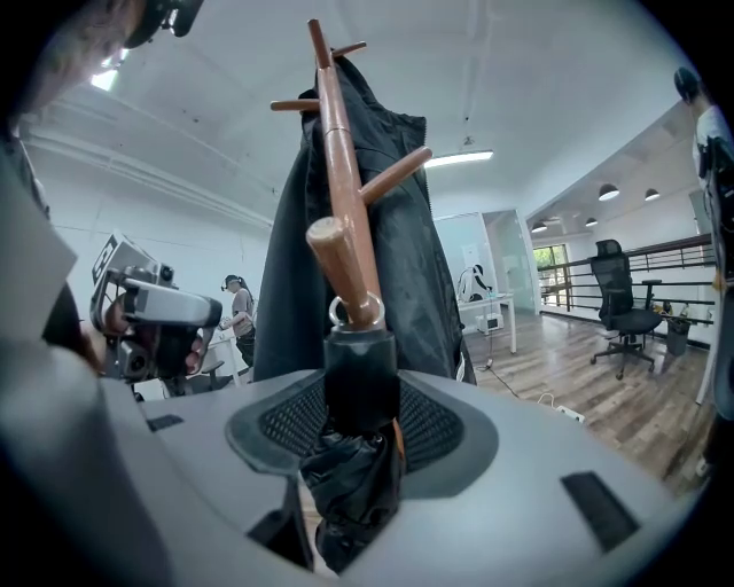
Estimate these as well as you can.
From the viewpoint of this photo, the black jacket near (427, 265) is 16 cm away.
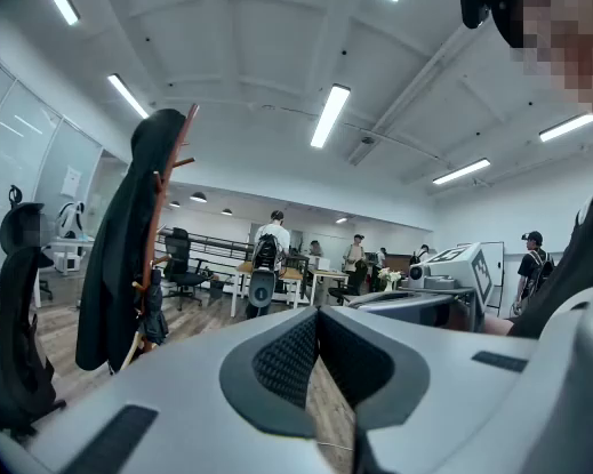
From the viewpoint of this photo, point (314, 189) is 362 cm away.
